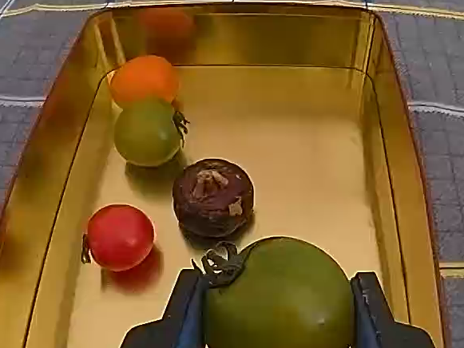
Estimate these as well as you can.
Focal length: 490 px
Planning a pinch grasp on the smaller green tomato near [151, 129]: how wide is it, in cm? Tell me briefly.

The smaller green tomato near [151, 129] measures 3.6 centimeters across.

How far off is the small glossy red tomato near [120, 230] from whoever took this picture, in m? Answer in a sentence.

The camera sees the small glossy red tomato near [120, 230] at a depth of 0.206 meters.

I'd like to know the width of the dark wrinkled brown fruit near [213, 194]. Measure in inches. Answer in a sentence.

Edge to edge, the dark wrinkled brown fruit near [213, 194] spans 1.5 inches.

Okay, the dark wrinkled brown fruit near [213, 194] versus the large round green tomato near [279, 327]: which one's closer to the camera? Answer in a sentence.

In the depth comparison of the dark wrinkled brown fruit near [213, 194] and the large round green tomato near [279, 327], the closer one is the large round green tomato.

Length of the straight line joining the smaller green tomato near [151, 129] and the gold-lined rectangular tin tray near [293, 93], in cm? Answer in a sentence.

The distance separating the smaller green tomato near [151, 129] and the gold-lined rectangular tin tray near [293, 93] is roughly 9.6 centimeters.

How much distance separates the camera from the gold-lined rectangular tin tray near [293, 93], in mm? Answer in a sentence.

The z-distance from the camera to the gold-lined rectangular tin tray near [293, 93] is 297 millimeters.

